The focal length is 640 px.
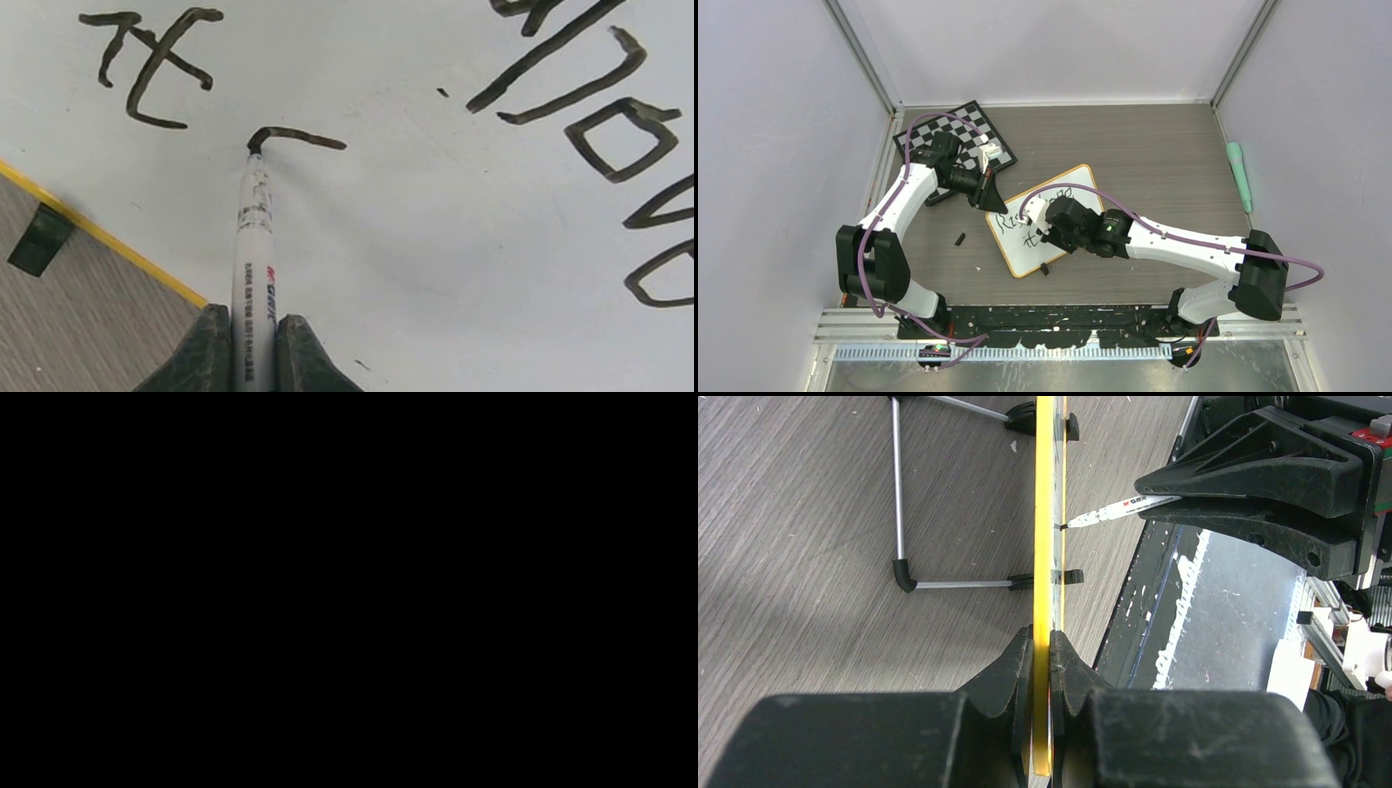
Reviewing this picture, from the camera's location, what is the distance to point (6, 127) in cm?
19.7

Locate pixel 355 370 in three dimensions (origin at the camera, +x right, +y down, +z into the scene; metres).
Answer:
(0.003, 0.069, 0.248)

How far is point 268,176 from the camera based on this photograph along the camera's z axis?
0.185 metres

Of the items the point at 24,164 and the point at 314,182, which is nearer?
the point at 314,182

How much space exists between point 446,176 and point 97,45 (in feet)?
0.321

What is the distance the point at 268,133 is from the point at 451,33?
56 mm

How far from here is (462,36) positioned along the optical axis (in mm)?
143

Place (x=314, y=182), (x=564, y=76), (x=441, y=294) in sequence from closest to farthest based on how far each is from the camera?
(x=564, y=76), (x=314, y=182), (x=441, y=294)

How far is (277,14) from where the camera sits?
0.489ft

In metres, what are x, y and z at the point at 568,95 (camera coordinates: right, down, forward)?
(0.047, -0.022, 0.147)

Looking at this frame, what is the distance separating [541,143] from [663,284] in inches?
2.22

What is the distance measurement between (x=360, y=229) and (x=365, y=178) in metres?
0.020

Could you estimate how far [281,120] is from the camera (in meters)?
0.170

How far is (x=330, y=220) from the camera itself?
19.2 centimetres

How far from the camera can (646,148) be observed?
5.99 inches

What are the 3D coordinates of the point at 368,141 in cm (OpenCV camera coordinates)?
(0.5, -1.4, 16.8)

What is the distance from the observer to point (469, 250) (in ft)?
0.614

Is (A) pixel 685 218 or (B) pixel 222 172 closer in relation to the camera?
(A) pixel 685 218

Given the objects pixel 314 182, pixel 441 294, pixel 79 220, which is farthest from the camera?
pixel 79 220

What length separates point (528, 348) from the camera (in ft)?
0.693

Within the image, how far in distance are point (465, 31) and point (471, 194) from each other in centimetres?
4.7

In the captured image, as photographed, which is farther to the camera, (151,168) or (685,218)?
(151,168)
